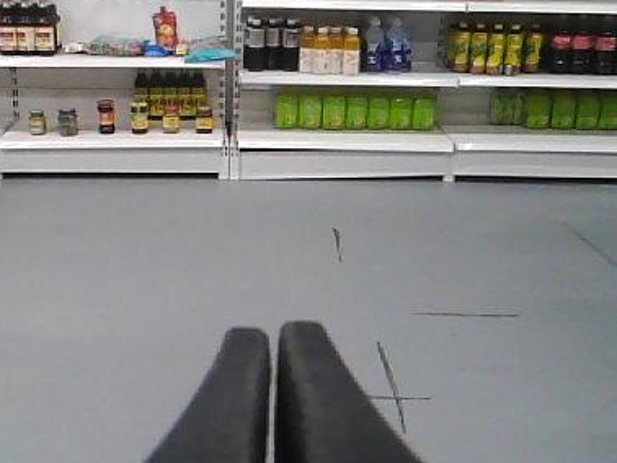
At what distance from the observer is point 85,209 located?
2827mm

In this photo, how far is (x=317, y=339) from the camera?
0.13 metres

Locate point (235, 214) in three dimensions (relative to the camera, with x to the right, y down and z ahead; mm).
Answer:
(-258, -61, 2857)

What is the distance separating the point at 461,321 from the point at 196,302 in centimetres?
70.9

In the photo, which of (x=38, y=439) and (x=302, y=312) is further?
(x=302, y=312)

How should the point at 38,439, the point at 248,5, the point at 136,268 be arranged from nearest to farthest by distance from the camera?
the point at 38,439 < the point at 136,268 < the point at 248,5

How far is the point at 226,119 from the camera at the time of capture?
137.90 inches

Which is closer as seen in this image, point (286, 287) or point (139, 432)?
point (139, 432)

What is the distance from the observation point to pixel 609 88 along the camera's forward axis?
3.47 meters

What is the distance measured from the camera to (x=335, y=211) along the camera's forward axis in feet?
9.65

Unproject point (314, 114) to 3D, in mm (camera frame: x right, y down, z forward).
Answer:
(24, -488, 3357)

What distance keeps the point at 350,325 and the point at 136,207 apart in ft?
3.54

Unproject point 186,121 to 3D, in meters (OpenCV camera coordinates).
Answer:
(-0.508, -0.461, 3.339)

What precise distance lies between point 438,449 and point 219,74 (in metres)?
2.21

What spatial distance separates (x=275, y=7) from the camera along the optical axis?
324.9cm

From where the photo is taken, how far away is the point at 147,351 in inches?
77.18

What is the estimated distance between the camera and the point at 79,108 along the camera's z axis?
11.247ft

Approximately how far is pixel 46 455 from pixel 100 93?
213.6cm

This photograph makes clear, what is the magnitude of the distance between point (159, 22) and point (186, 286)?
144.9cm

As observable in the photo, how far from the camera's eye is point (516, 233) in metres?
2.81

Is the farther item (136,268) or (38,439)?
(136,268)

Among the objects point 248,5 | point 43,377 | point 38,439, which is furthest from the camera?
point 248,5

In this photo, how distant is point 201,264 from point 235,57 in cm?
123.7
